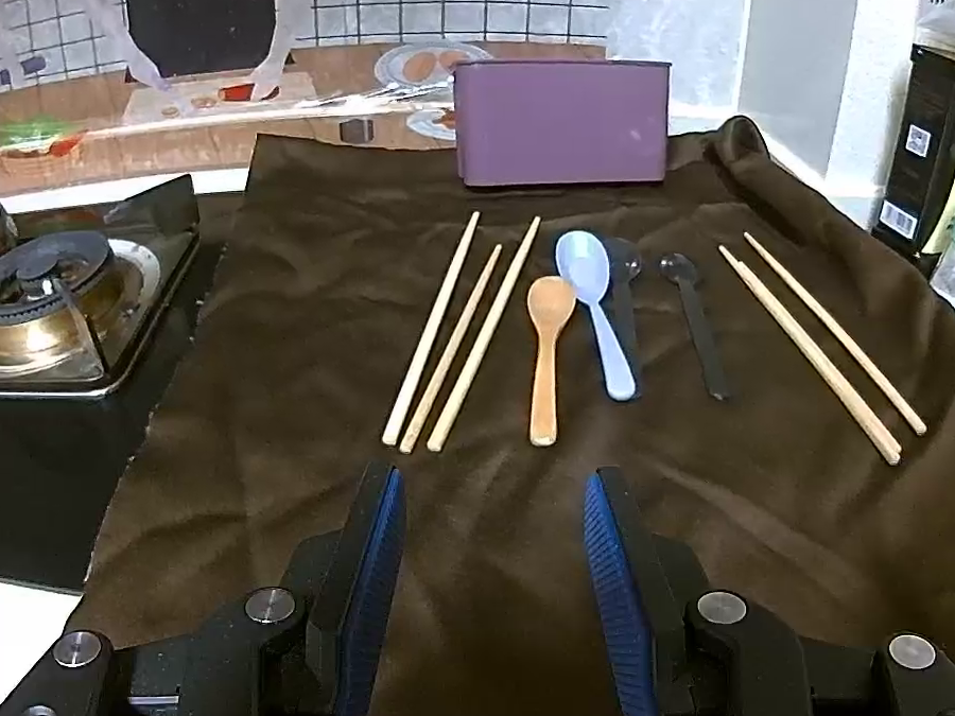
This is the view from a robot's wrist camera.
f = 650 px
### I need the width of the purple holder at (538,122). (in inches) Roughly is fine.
4 inches

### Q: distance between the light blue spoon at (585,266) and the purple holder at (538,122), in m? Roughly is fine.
0.16 metres

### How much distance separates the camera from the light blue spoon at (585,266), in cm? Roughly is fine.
43 centimetres

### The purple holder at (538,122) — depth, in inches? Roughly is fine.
21 inches

